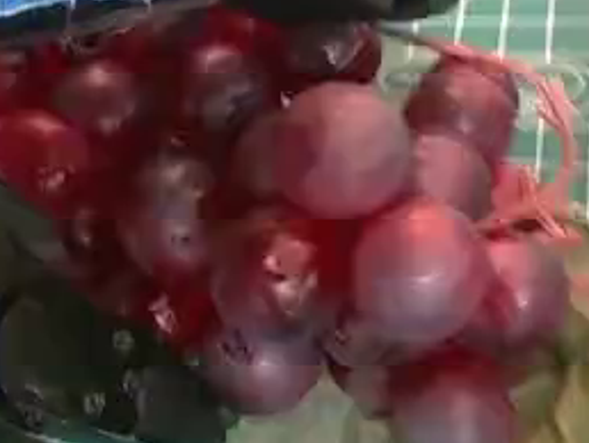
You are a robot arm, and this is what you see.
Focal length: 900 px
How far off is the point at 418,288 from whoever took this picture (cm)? 11.3
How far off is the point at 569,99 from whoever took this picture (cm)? 17.8
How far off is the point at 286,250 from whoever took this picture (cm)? 11.8
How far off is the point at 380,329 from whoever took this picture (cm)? 11.7
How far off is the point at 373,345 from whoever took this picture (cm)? 12.0
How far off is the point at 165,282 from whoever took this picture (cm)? 13.0
